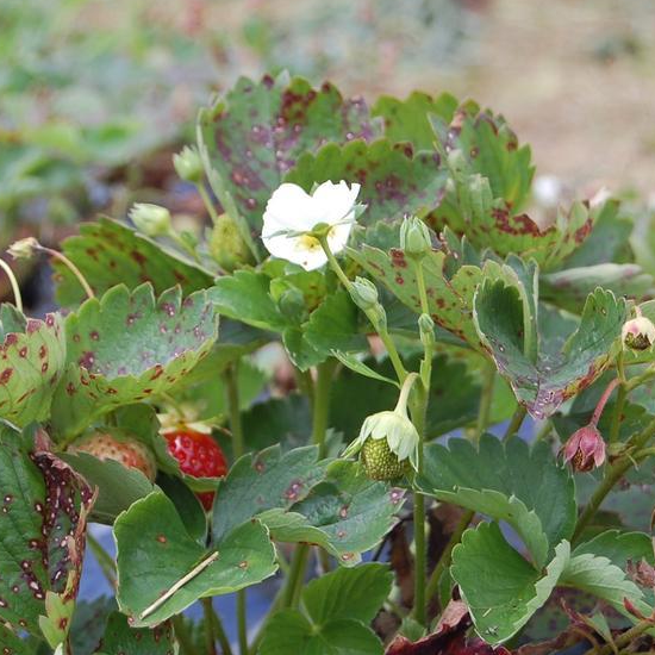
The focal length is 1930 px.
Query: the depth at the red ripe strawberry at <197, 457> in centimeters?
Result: about 57.1 cm
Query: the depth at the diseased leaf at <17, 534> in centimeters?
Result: about 51.2 cm
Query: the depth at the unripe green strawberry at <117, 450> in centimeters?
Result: about 52.2 cm
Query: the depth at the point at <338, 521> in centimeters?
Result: about 50.9 cm
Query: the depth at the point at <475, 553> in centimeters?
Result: about 50.3 cm
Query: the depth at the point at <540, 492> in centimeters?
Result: about 52.1 cm
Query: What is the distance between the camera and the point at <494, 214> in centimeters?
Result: about 54.8 cm
